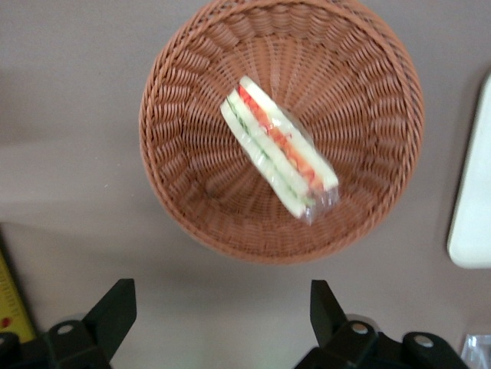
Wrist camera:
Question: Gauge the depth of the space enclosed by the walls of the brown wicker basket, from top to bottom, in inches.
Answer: 1.8 in.

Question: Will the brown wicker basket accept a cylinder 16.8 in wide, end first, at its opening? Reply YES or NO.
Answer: NO.

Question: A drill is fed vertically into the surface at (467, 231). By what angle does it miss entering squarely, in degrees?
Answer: 1 degree.

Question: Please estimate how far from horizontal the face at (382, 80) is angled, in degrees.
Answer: 65 degrees.

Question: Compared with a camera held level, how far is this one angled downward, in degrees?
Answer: 68 degrees.

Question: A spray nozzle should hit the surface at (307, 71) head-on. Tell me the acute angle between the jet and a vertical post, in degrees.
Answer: 7 degrees.

